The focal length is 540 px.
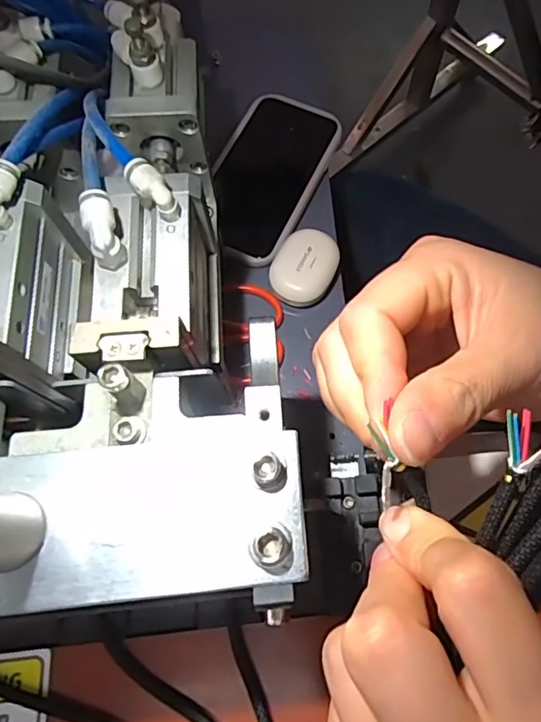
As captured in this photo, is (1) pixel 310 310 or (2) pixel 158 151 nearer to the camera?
(2) pixel 158 151

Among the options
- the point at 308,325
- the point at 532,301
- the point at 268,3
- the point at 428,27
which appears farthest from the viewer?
the point at 268,3

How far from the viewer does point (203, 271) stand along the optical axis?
0.28 meters

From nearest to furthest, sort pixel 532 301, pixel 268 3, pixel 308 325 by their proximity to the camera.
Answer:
pixel 532 301 < pixel 308 325 < pixel 268 3

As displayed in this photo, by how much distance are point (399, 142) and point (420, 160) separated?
8.3 centimetres

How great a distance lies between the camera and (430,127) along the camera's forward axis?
47.56 inches

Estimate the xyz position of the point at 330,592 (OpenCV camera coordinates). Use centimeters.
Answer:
(2.5, 9.0, 22.3)

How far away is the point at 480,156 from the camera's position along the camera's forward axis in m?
1.27

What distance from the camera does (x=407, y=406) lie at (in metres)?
0.14

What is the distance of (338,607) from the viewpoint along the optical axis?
8.76 inches

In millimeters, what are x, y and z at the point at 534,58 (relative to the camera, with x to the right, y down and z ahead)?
(477, -548, 891)

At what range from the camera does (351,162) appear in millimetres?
1118

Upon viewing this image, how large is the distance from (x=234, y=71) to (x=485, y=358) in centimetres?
43.2

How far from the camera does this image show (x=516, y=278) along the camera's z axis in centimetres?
17.0

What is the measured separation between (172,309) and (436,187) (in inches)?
47.55

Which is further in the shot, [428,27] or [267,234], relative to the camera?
[428,27]

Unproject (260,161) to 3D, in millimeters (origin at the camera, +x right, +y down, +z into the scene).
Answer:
(-12, -256, 673)

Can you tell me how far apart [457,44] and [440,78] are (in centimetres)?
22.4

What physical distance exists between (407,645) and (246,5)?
5.689 ft

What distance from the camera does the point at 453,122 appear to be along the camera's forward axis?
1227mm

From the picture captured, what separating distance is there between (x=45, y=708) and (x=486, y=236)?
488 millimetres

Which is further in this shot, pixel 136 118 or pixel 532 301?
pixel 136 118

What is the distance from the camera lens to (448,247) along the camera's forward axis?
17.5cm
